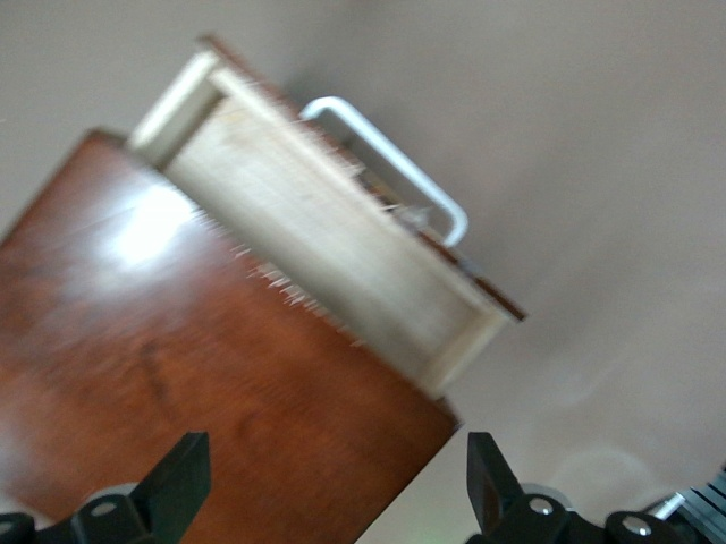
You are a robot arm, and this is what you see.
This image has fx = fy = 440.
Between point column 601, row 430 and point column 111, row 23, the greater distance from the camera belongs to point column 601, row 430.
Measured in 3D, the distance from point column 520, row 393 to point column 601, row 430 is one hundred forty-three millimetres.
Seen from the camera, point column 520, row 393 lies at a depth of five hundred ninety-two millimetres.
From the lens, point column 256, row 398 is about three hundred thirty millimetres away.
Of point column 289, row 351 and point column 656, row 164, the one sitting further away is point column 656, row 164.
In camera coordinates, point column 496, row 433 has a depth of five hundred ninety-eight millimetres.
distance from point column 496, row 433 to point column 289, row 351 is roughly three hundred ninety-three millimetres
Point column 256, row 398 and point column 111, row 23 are four hundred eighteen millimetres apart.
